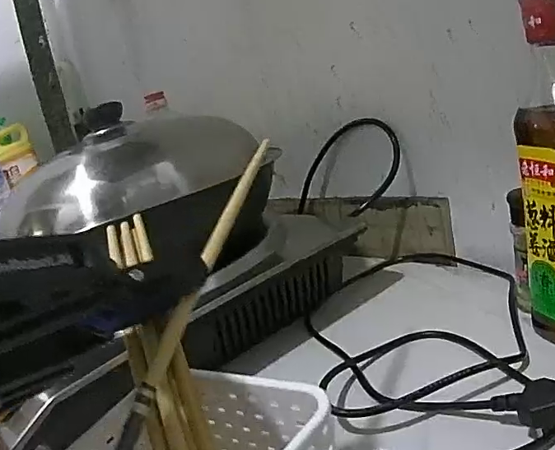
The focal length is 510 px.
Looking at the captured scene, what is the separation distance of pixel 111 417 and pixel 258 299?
0.253m

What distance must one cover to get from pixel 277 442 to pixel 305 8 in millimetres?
536

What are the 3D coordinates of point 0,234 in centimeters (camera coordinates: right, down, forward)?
(-27.9, -0.6, 45.8)

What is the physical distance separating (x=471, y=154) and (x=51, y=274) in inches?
17.81

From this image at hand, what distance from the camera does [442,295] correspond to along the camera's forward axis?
0.482 m

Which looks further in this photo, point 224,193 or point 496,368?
point 224,193

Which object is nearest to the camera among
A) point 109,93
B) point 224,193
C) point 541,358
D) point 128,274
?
point 128,274

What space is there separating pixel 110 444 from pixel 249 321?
263 mm

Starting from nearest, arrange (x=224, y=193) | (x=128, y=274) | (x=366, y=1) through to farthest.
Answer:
(x=128, y=274)
(x=224, y=193)
(x=366, y=1)

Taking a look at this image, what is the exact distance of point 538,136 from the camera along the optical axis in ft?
1.025

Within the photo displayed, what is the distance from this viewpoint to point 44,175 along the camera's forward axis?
44.6 cm

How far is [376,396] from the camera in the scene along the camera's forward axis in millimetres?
342

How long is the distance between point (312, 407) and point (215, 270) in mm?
273

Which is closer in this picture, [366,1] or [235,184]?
[235,184]

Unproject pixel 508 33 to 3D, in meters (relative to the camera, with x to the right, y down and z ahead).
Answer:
(0.206, -0.193, 0.418)

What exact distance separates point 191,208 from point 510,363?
27.0 centimetres

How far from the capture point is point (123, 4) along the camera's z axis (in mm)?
895

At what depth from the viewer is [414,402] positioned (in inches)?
12.48

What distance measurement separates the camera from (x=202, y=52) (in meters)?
0.770

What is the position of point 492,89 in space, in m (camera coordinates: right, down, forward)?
(0.202, -0.142, 0.452)

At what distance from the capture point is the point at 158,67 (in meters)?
0.883

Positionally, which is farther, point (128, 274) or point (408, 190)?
point (408, 190)

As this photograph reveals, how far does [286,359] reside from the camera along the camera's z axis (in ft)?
1.443
